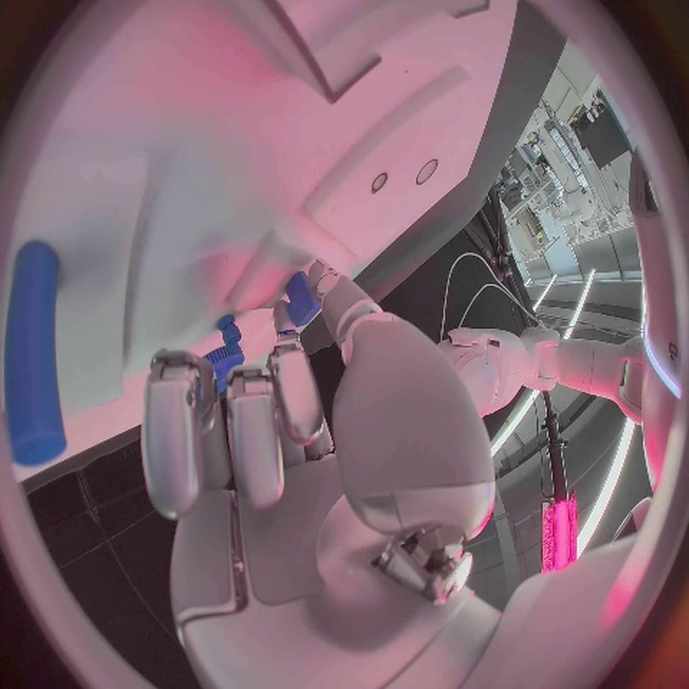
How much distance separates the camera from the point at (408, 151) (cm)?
About 8.7 cm.
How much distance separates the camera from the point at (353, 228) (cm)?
About 13.0 cm.
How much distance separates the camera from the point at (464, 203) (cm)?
About 26.9 cm.
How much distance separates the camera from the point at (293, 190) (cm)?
About 7.9 cm.
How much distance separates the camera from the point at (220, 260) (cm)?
About 8.3 cm.
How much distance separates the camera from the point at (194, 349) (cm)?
About 12.5 cm.
